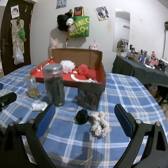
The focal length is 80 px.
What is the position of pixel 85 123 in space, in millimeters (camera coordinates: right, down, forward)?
(4, 106, 195)

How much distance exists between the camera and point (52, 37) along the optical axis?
125.6 cm

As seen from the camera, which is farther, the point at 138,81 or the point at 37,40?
the point at 37,40

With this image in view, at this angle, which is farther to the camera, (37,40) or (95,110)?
(37,40)

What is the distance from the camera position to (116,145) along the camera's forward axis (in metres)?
0.134

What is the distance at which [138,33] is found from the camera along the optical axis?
1.008 metres

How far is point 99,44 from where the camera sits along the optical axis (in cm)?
125.8

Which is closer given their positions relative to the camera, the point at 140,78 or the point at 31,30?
the point at 140,78

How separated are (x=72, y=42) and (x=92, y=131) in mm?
1428

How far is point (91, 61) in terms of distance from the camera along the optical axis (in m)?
0.523

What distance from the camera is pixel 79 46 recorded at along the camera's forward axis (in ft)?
4.322

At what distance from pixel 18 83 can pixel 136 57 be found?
59.07 inches

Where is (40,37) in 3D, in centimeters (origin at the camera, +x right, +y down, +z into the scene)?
(-89.7, -95.5, 126.6)

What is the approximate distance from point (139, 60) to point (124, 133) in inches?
55.58

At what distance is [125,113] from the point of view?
0.257ft

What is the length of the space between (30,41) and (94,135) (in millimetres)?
2004

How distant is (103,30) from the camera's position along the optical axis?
112.4 centimetres
